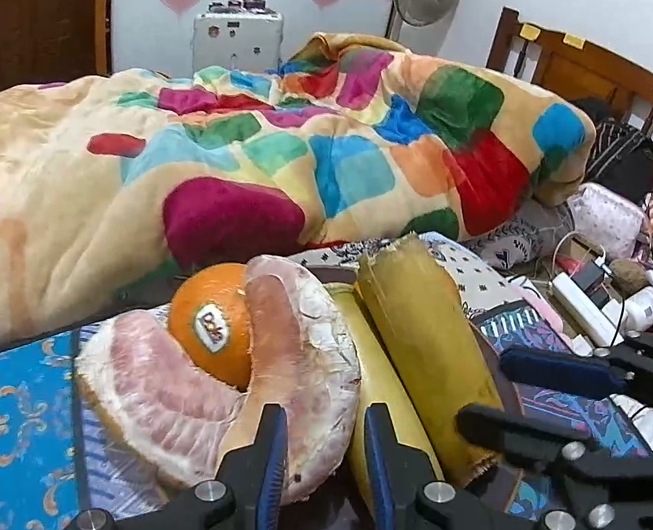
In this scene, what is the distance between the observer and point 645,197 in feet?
2.668

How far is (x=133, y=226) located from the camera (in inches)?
14.14

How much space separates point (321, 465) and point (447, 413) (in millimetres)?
57

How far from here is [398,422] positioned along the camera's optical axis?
144 mm

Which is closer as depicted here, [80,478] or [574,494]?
[574,494]

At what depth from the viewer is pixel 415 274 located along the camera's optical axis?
0.528 feet

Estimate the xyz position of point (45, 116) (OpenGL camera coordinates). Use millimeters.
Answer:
(-505, 288, -554)

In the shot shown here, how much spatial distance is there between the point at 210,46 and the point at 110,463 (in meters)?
1.617

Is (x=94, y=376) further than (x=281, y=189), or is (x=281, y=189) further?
(x=281, y=189)

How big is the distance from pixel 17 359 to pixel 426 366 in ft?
0.792

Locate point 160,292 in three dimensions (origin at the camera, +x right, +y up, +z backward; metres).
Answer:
(-0.173, -0.025, -0.390)

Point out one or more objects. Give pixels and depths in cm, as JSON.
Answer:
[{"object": "pomelo segment", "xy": [309, 365], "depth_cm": 14.2}, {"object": "orange", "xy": [212, 332], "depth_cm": 16.2}]

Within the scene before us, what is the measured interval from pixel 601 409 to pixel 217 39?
1.662 m

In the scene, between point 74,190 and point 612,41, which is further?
point 612,41

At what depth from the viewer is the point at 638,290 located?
645mm

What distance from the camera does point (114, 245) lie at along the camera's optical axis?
0.352 meters

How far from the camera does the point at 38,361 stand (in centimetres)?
19.5

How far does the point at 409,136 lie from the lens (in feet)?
2.076
